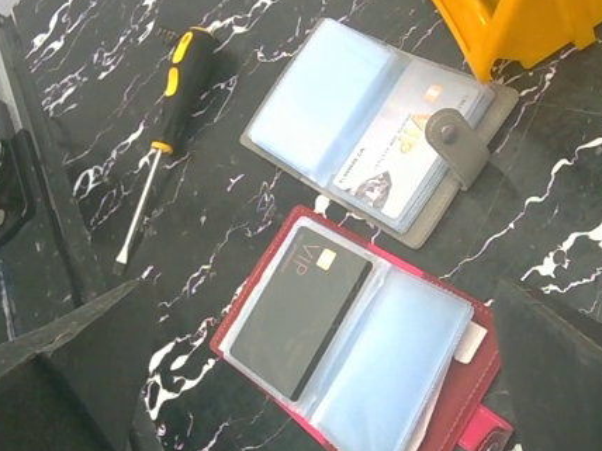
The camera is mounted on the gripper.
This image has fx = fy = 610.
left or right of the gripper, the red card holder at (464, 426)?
The answer is right.

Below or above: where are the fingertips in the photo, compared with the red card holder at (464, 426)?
The fingertips appear above the red card holder at (464, 426) in the photo.

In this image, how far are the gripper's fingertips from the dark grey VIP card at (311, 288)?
The gap is 19.3 cm.

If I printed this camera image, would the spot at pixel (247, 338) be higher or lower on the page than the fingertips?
The spot at pixel (247, 338) is lower in the camera image.

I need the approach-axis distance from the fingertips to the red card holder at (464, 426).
2.2 cm from the fingertips.

